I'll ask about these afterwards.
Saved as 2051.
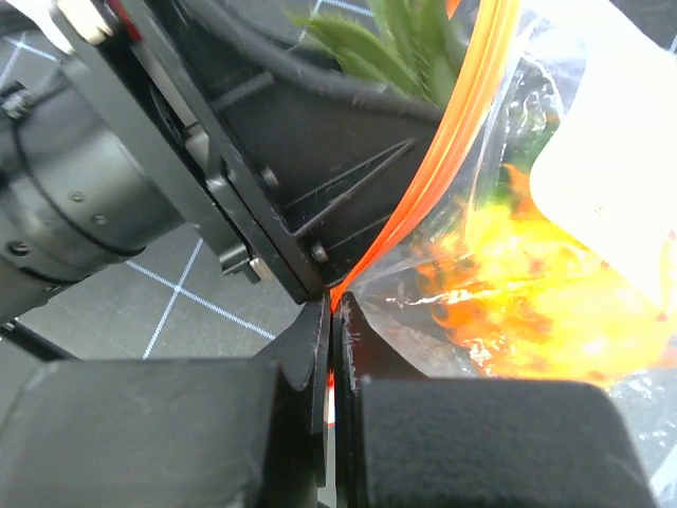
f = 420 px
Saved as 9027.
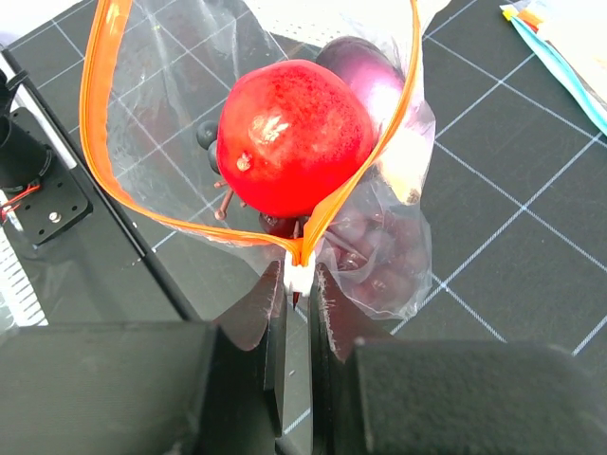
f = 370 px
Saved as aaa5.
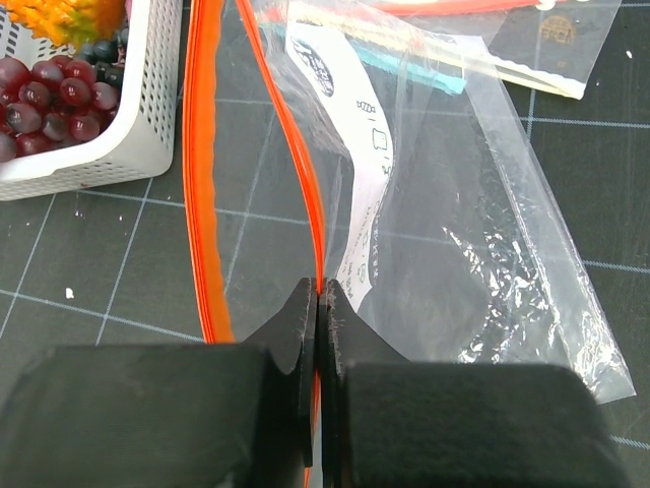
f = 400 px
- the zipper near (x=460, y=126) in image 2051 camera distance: 128 millimetres
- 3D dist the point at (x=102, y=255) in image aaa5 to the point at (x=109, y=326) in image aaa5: 66 millimetres
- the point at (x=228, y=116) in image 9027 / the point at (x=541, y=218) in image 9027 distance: 305 millimetres
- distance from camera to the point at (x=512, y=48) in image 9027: 416 millimetres
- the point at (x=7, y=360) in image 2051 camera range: 278 millimetres
